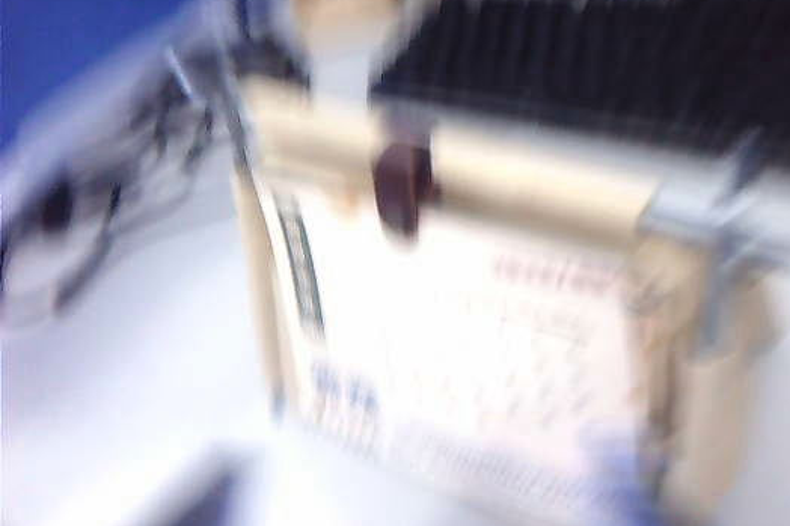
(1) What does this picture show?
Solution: It is a very blurry view of a tan-edged object with a pale, printed-looking front, sitting on a white surface.
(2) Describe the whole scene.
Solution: A tan-edged object with a bright, pale front and faint printed markings fills much of the blurry view, with a dark brown piece near its top edge. A black ridged area is behind it, and dark, cable-like shapes lie on the white surface to the left. A patch of blue shows in the top left corner.
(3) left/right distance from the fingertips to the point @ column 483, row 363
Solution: right by 4mm
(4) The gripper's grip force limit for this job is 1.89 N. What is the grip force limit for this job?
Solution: The grip force limit is 1.89 N.
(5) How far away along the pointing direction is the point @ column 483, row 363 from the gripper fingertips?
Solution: 104mm
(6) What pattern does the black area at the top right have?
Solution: Ridges or stripes
